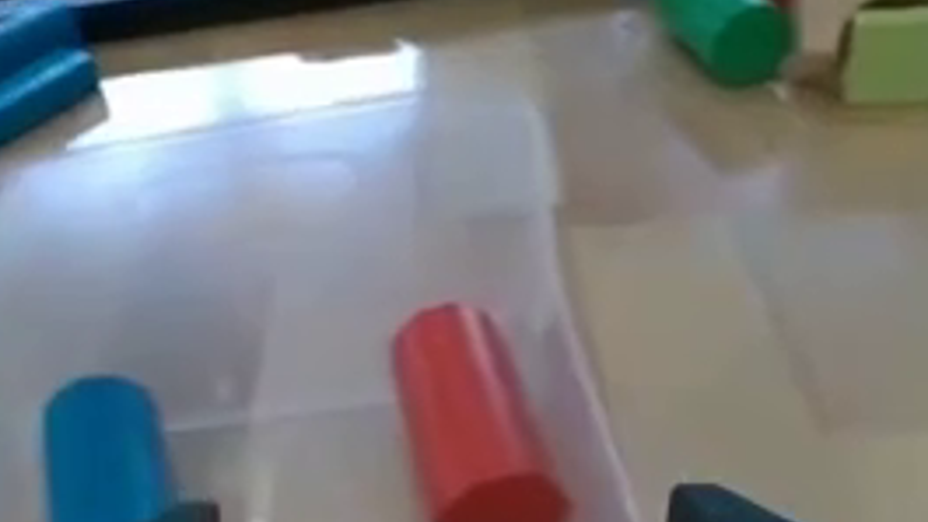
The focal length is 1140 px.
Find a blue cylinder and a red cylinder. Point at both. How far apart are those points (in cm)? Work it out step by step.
Blue cylinder: pixel (103, 464), depth ≈ 25.5 cm
Red cylinder: pixel (478, 436), depth ≈ 24.2 cm
Difference in the image plane ≈ 8.2 cm
Depth difference = 25.5 - 24.2 = 1.3 cm
Distance = √(difference in the image plane² + depth difference²) = √(8.2² + 1.3²) = 8.3 cm
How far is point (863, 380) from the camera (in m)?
0.280
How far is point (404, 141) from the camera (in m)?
0.414
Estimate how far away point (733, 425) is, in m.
0.275
